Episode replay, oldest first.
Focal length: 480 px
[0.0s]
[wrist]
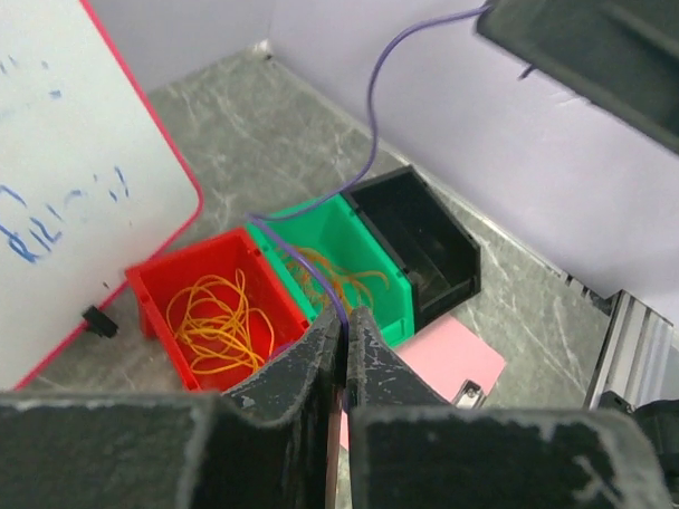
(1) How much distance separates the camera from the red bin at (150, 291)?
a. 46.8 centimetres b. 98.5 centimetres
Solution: a. 46.8 centimetres
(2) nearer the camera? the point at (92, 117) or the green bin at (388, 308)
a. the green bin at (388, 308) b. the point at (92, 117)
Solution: b. the point at (92, 117)
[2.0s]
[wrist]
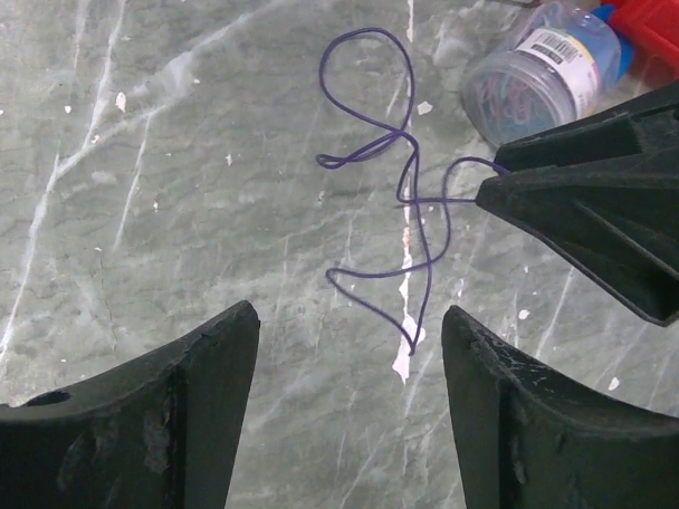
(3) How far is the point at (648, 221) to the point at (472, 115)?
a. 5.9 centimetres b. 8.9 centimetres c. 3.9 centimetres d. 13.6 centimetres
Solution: d. 13.6 centimetres
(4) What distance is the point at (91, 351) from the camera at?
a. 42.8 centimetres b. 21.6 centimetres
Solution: b. 21.6 centimetres
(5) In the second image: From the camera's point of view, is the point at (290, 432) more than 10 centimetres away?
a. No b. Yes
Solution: b. Yes
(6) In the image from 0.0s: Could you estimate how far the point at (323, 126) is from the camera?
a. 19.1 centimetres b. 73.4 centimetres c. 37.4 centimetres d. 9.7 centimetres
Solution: b. 73.4 centimetres
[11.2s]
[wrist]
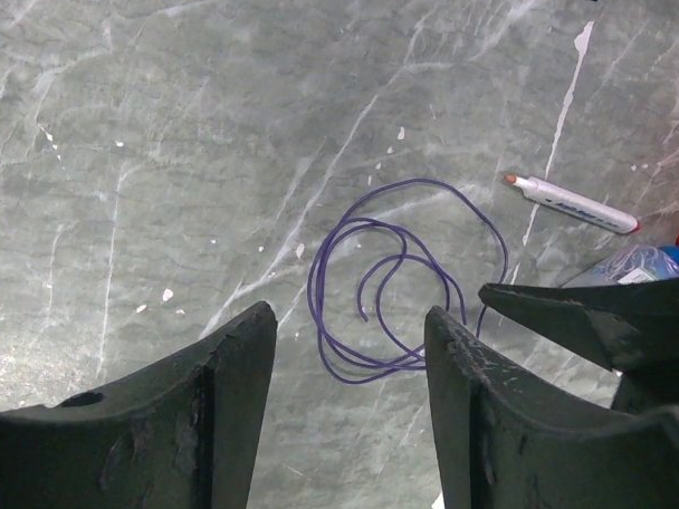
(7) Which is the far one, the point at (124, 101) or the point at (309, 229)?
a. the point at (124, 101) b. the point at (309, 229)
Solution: b. the point at (309, 229)
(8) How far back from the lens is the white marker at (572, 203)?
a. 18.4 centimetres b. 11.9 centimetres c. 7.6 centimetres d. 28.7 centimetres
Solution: d. 28.7 centimetres
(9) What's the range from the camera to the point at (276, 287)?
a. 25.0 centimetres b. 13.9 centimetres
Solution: a. 25.0 centimetres
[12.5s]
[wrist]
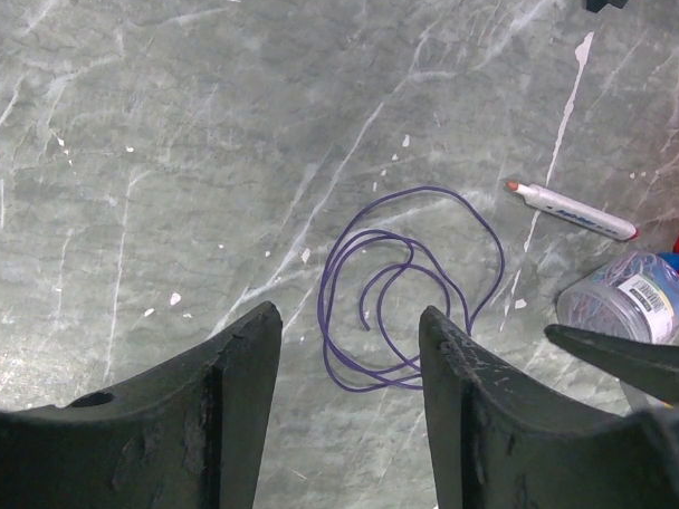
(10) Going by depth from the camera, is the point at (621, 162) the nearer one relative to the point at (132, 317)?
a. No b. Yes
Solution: a. No
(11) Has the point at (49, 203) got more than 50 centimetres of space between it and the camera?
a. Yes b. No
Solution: b. No
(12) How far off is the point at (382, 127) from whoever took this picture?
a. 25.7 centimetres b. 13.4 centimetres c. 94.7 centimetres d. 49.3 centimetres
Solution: a. 25.7 centimetres
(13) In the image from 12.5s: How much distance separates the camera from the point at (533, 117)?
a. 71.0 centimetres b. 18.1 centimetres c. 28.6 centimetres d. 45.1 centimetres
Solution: c. 28.6 centimetres
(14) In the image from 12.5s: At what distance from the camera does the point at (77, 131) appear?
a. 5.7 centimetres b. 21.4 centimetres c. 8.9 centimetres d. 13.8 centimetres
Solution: b. 21.4 centimetres
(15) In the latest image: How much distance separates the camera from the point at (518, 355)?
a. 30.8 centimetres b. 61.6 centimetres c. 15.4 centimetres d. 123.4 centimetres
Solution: a. 30.8 centimetres
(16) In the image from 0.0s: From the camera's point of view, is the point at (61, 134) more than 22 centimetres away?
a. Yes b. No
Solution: a. Yes
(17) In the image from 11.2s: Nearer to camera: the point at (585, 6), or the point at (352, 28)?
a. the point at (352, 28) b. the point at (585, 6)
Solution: a. the point at (352, 28)
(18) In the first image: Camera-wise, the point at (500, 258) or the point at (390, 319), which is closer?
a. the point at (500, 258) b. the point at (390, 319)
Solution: b. the point at (390, 319)
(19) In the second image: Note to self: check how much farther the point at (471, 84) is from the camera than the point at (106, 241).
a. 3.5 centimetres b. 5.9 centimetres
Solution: a. 3.5 centimetres
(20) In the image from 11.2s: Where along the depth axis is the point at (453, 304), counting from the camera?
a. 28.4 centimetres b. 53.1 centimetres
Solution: a. 28.4 centimetres
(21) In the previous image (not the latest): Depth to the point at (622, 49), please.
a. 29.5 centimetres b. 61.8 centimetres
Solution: a. 29.5 centimetres
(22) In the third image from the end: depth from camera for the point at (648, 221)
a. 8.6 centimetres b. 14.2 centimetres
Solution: b. 14.2 centimetres
